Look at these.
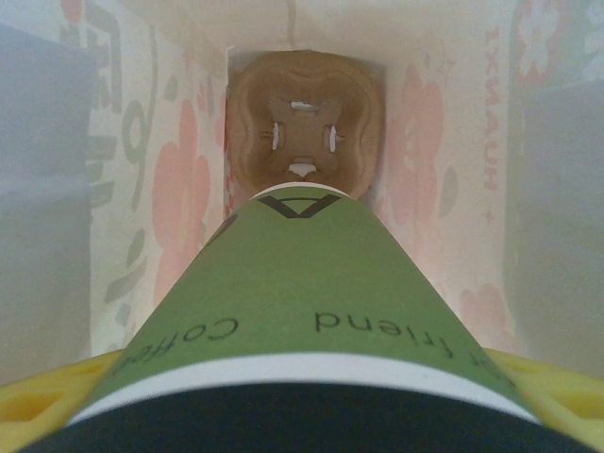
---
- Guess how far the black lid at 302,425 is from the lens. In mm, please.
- It's 46 mm away.
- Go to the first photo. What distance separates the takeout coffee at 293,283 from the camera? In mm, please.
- Looks like 71 mm.
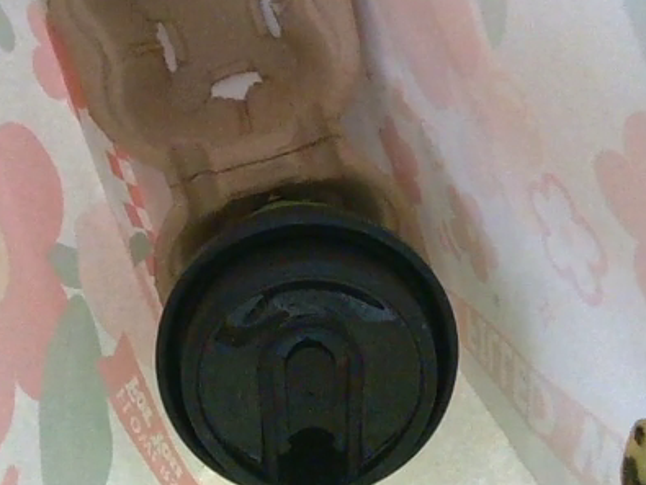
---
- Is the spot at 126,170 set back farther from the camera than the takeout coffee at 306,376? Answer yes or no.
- yes
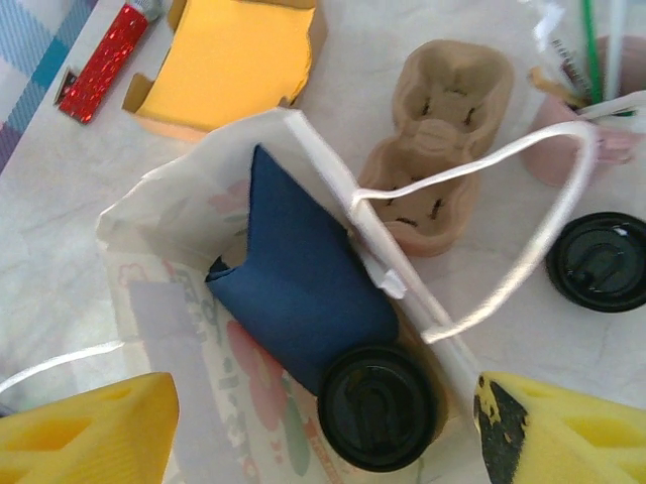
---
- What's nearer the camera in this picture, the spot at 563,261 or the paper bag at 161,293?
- The paper bag at 161,293 is closer.
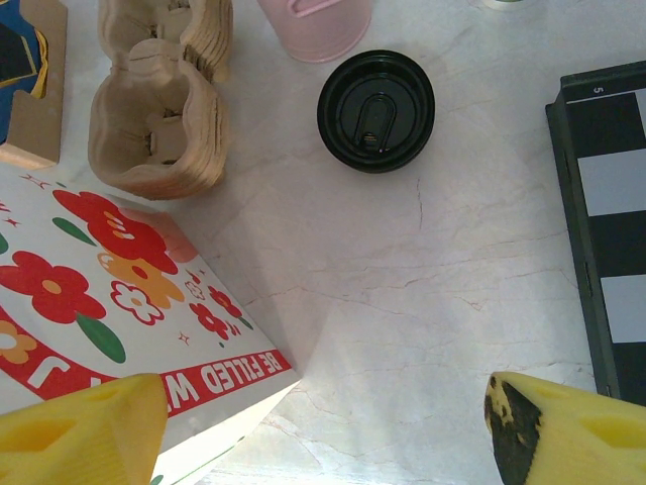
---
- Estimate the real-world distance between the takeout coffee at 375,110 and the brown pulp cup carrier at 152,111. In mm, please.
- About 200 mm apart.
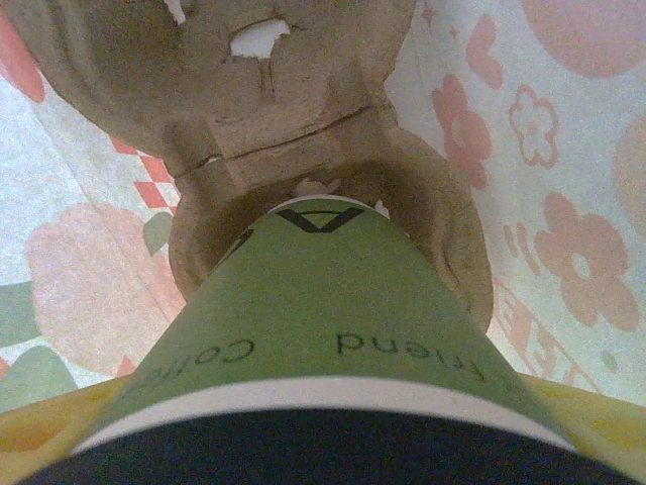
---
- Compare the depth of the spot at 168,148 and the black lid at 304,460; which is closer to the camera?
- The black lid at 304,460 is the nearer one.
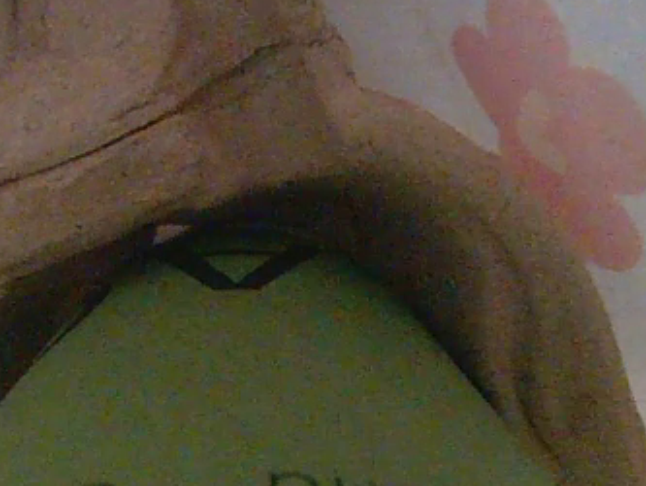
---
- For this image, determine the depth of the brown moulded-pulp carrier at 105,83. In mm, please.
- I'd estimate 79 mm.
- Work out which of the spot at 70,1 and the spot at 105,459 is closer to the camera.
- The spot at 105,459 is the nearer one.
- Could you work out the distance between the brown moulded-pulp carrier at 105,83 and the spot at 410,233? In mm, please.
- That's roughly 40 mm.
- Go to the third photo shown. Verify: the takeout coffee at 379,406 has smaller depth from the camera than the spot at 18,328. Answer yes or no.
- yes
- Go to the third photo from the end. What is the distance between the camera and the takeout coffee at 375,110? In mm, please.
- Roughly 319 mm.
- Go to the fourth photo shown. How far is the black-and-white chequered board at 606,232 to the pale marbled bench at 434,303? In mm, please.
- 122 mm or so.
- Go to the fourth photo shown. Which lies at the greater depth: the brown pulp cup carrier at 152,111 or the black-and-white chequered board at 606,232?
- Looks like the brown pulp cup carrier.
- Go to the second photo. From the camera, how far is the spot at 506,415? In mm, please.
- Close to 213 mm.
